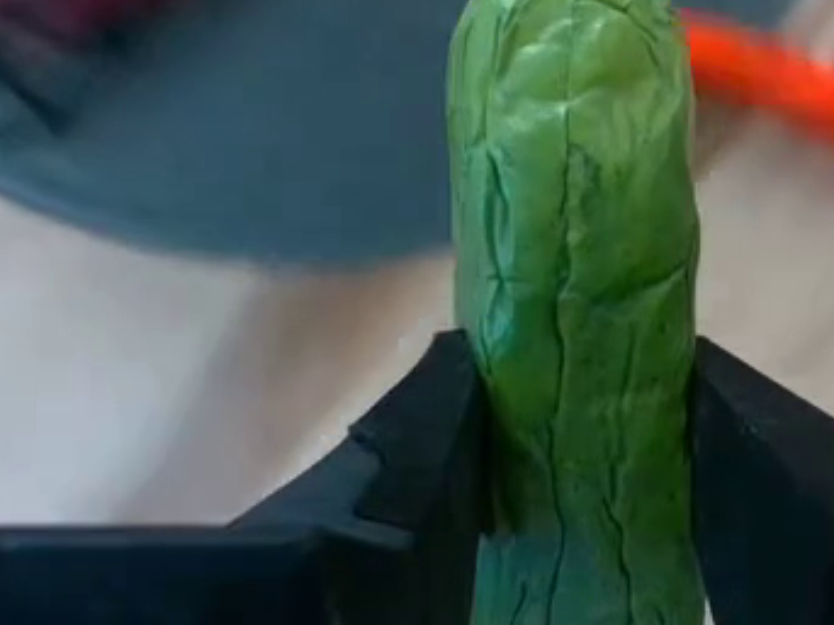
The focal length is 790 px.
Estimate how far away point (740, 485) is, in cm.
8.3
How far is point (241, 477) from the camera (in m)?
0.24
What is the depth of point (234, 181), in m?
0.23
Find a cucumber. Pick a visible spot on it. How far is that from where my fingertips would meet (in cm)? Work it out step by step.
Where the fingertips would meet: at (593, 375), depth: about 11.0 cm
Cucumber: at (572, 96), depth: about 8.6 cm
Forward = object depth - fingertip depth = 8.6 - 11.0 = -2.4 cm
Right of the fingertips: about -0.4 cm
Down from the fingertips: about -3.5 cm
Total distance = sqrt(forward^2 + right^2 + down^2) = sqrt((-2.4)^2 + (-0.4)^2 + (-3.5)^2) = 4.3 cm
